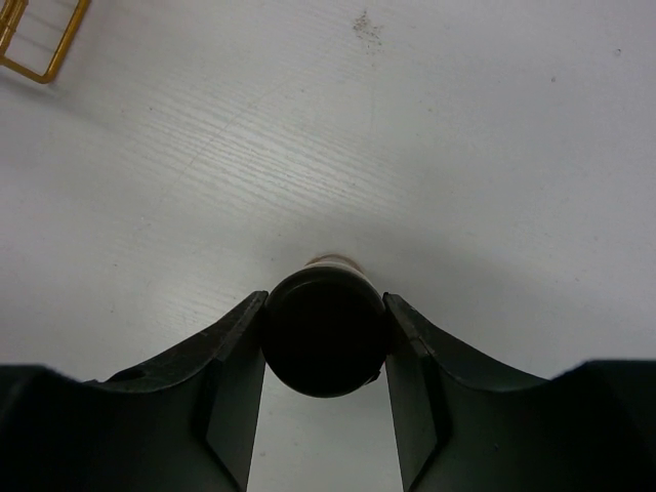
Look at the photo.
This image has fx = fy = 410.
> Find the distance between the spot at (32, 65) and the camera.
Somewhere near 0.212 m.
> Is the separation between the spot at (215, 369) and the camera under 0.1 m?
yep
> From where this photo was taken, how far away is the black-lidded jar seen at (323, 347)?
I'd estimate 0.120 m.
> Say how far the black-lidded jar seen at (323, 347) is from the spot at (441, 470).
approx 0.052 m
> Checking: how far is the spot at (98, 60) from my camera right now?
Estimated at 0.214 m.
